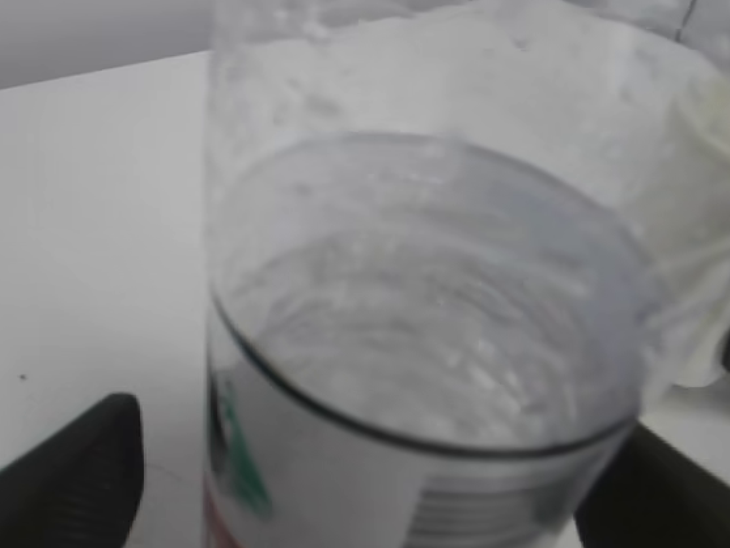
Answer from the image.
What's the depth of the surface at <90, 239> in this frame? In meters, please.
Around 0.273 m.

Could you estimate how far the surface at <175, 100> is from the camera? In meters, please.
Around 0.387 m.

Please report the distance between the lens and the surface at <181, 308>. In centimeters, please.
Around 25.4 cm.

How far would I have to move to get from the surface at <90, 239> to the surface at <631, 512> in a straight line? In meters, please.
Around 0.240 m.

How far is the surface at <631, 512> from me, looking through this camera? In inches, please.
Around 3.9 in.

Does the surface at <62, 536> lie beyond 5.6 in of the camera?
No.

